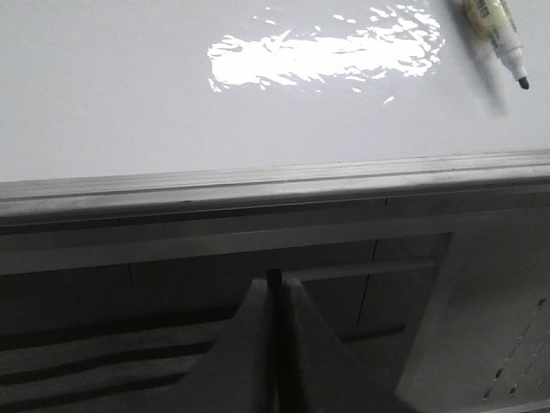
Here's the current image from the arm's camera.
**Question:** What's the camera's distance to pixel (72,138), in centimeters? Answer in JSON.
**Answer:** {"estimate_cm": 23.8}

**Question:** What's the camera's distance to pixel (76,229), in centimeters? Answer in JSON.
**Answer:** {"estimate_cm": 23.1}

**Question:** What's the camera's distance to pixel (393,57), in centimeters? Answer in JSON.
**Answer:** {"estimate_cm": 27.9}

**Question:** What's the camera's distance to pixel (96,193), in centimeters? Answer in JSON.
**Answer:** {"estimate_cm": 22.5}

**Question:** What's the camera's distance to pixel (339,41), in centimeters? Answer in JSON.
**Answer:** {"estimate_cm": 27.5}

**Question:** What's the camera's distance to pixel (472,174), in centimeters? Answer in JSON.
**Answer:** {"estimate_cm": 26.5}

